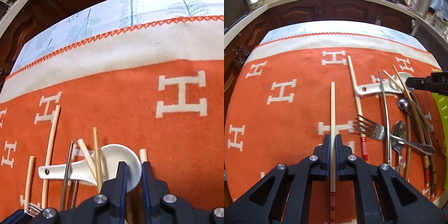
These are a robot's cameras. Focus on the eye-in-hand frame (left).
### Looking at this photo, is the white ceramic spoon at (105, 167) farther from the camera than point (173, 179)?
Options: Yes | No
Yes

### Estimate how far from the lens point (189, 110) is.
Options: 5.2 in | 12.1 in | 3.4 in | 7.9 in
5.2 in

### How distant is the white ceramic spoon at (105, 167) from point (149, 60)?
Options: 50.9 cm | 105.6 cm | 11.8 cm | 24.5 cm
11.8 cm

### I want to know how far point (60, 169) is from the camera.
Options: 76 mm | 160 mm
160 mm

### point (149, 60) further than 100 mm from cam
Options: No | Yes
Yes

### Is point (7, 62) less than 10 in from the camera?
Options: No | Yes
No

